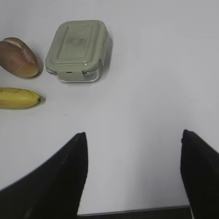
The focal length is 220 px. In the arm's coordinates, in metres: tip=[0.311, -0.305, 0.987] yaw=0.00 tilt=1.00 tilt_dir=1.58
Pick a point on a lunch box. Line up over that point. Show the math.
Lunch box: pixel (77, 49)
Where the gripper would land: (132, 208)
Offset right in the image ≈ -0.099 m
Offset up in the image ≈ 0.263 m
Image right, in the arm's axes = (cos(yaw), sin(yaw)) = (cos(0.00), sin(0.00)) = (1.000, 0.000)
Image up, in the arm's axes = (-sin(yaw), cos(yaw)) = (0.000, 1.000)
Move = offset right × image right + offset up × image up = -0.099 × (1.000, 0.000) + 0.263 × (0.000, 1.000) = (-0.099, 0.263) m
Goal = tip + move = (0.311, -0.305) + (-0.099, 0.263) = (0.212, -0.042) m
Distance to move = √((-0.099)² + 0.263²) = 0.281 m
Lined up to begin with (within 0.02 m)? 0.281 ≥ 0.02, so no
